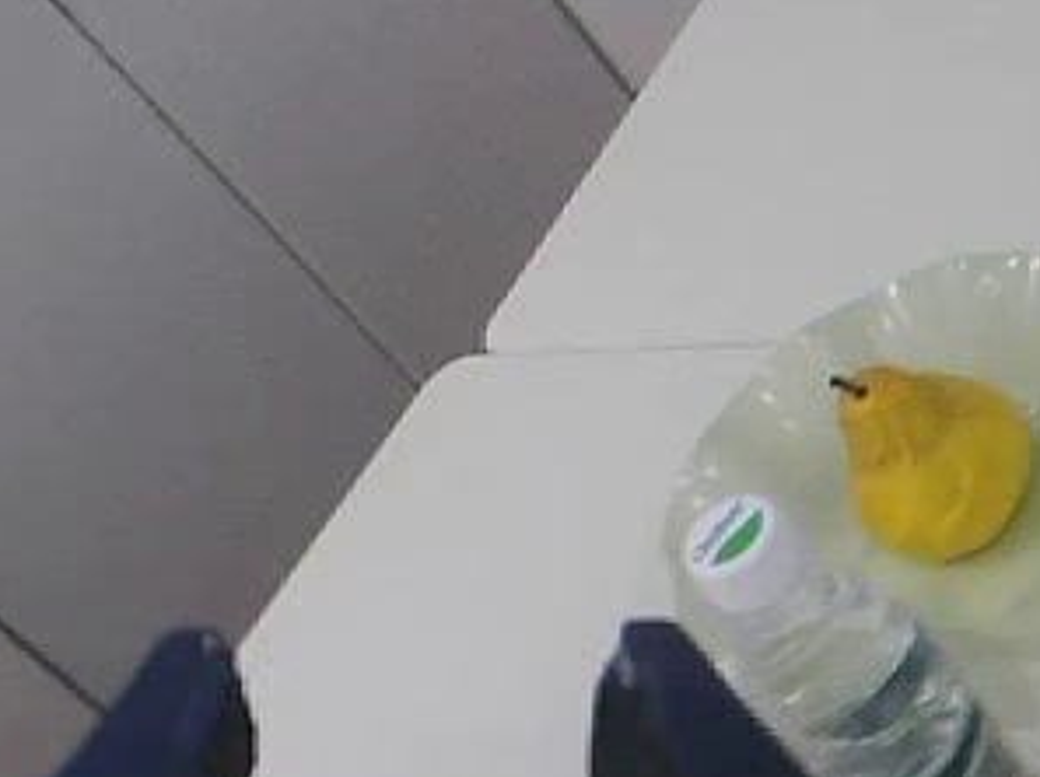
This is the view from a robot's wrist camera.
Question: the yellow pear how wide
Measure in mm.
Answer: 70 millimetres

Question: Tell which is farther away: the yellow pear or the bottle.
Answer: the yellow pear

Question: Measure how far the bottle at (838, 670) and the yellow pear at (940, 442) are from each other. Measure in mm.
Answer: 181 millimetres

